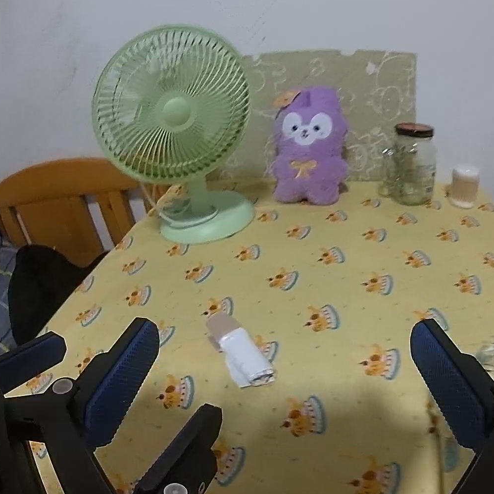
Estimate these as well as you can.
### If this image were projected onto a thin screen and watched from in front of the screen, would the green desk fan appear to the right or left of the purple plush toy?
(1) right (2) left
(2) left

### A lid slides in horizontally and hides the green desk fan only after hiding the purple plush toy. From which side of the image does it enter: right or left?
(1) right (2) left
(1) right

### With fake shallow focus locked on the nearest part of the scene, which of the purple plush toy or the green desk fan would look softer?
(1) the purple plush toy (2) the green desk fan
(1) the purple plush toy

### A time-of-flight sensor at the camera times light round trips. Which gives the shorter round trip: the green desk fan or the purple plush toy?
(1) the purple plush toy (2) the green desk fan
(2) the green desk fan

